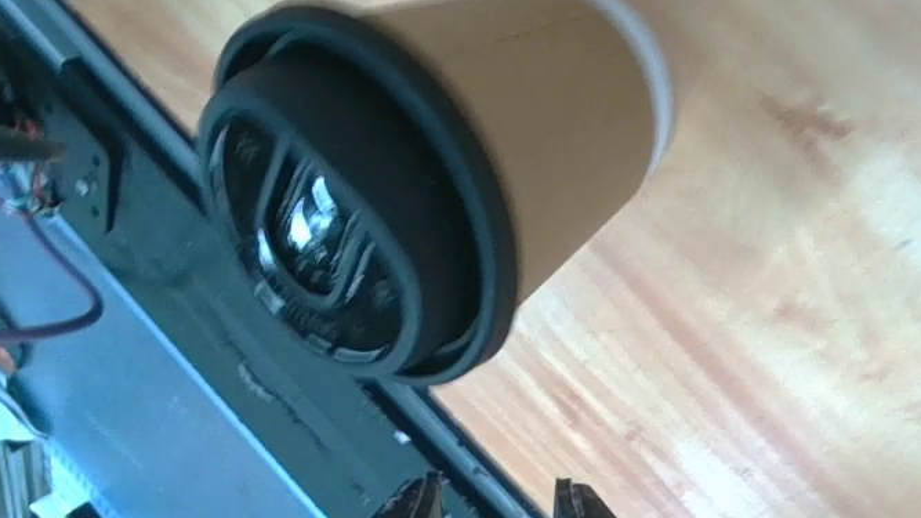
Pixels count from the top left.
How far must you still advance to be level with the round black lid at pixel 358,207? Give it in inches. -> 2.1 inches
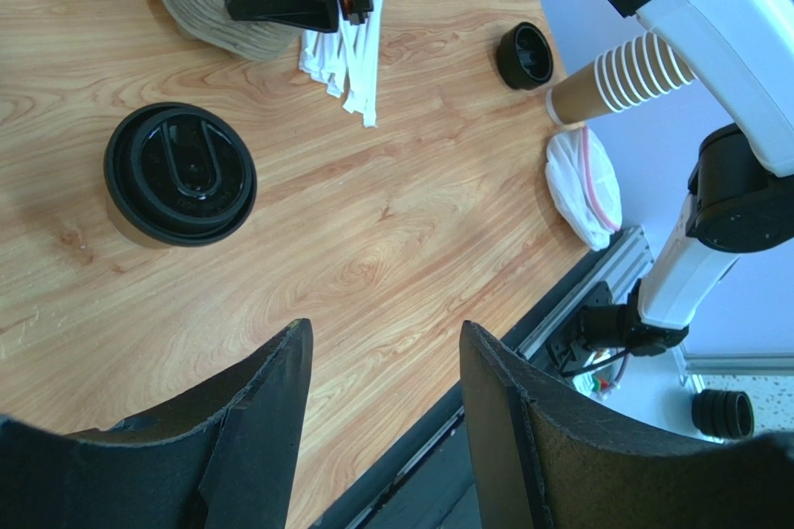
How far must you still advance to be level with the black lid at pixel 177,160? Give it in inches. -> 5.9 inches
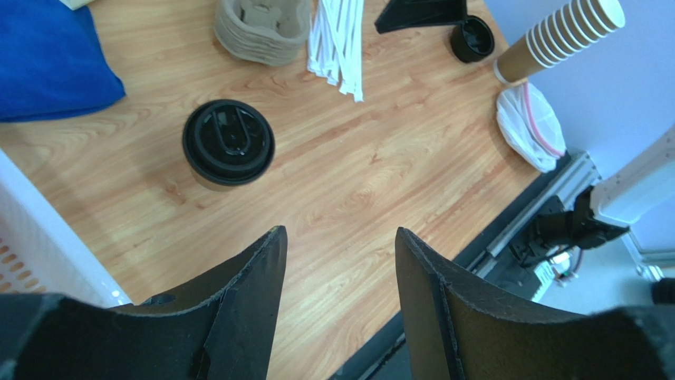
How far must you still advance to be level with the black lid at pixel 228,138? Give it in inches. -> 6.7 inches
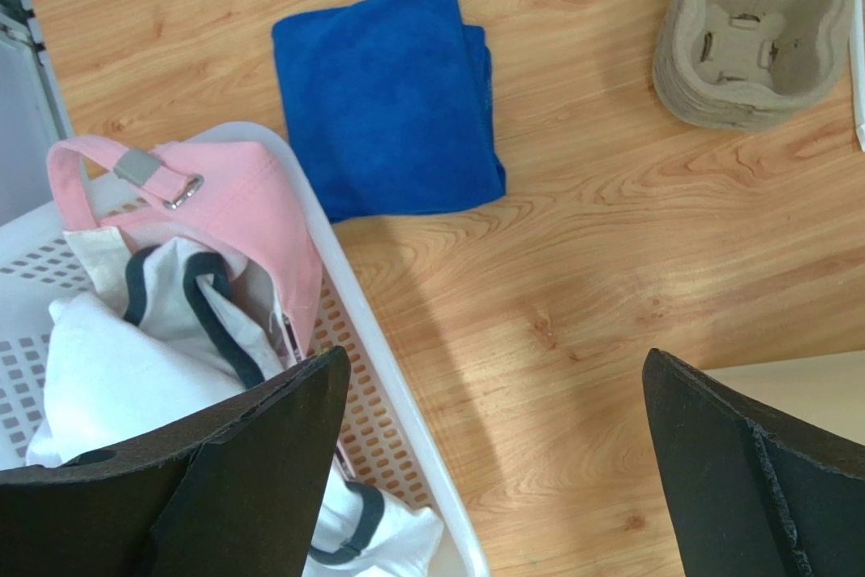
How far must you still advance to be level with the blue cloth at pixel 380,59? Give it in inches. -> 12.2 inches
